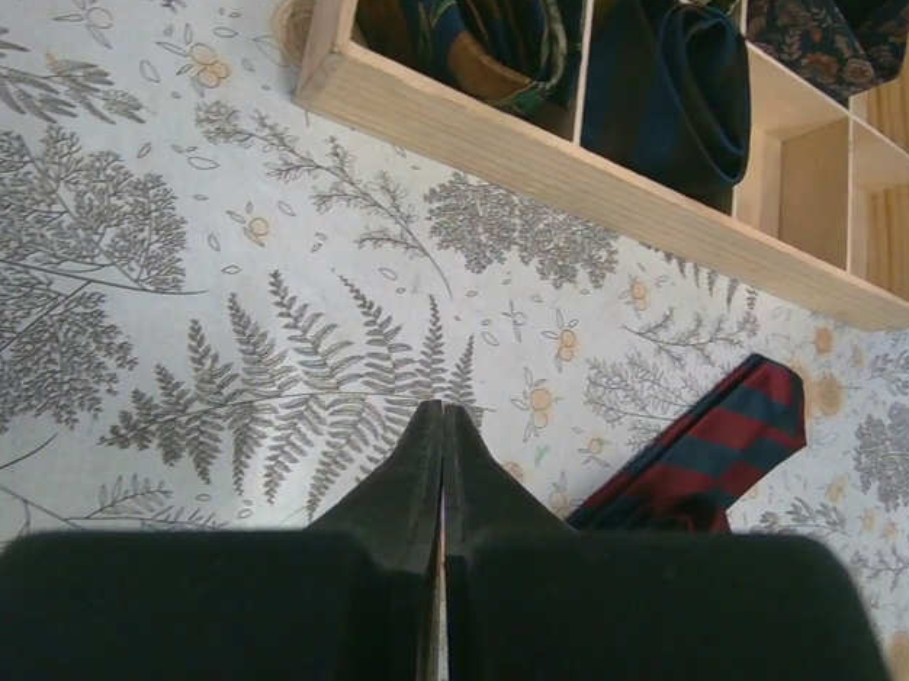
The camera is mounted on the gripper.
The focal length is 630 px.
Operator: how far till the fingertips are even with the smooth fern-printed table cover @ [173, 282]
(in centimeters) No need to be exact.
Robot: Roughly 9 cm ahead of the tips.
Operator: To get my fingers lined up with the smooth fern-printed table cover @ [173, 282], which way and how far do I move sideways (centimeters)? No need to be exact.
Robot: Roughly 10 cm left.
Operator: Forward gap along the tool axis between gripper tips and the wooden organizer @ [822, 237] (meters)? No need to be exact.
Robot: 0.22 m along the approach axis.
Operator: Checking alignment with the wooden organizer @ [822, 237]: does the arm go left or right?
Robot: Right, as far as I can tell.
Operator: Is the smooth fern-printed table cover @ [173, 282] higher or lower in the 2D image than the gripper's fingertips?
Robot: The smooth fern-printed table cover @ [173, 282] is higher in the 2D image.
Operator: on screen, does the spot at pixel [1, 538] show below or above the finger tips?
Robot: The spot at pixel [1, 538] appears below the finger tips in the image.
